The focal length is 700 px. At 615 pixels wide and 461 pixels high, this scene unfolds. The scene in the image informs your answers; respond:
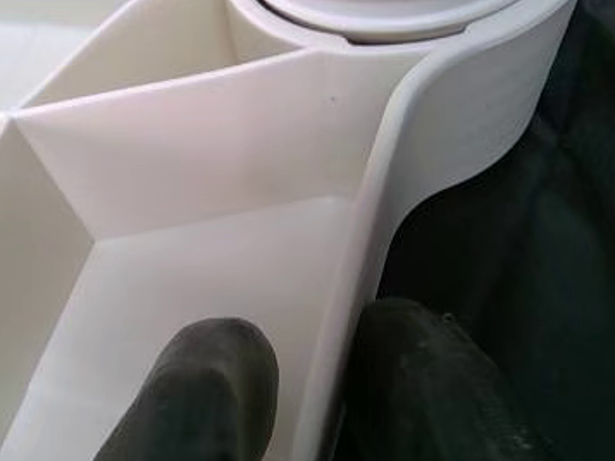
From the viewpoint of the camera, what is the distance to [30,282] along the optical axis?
128 millimetres

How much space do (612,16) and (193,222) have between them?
0.283ft

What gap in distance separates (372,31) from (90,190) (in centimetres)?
6.5

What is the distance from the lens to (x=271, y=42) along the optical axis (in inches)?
4.42

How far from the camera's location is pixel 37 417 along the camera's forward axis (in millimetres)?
125

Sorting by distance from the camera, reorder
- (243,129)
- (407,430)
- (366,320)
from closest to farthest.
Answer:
(407,430), (366,320), (243,129)

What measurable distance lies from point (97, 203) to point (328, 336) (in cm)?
7.4

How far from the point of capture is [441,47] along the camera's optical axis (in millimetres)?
97

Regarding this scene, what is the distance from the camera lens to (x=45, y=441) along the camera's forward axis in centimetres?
12.2

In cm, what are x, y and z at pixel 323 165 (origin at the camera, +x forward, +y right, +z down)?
(13.2, 0.3, -1.2)

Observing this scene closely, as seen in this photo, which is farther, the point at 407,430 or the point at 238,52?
the point at 238,52

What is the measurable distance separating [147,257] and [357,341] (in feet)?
0.206

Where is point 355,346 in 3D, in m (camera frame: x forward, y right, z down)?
(0.089, 0.006, 0.015)

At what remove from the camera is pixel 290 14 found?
0.111 meters

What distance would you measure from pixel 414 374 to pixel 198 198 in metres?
0.072

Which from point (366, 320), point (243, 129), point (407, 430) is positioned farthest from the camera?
point (243, 129)

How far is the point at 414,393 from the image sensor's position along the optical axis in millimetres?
71

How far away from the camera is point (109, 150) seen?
126 millimetres

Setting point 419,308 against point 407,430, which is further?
point 419,308

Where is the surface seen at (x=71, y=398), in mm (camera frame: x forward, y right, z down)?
(125, -44, 31)

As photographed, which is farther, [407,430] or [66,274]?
[66,274]

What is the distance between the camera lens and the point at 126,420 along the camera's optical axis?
2.77 inches

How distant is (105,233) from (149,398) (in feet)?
0.255
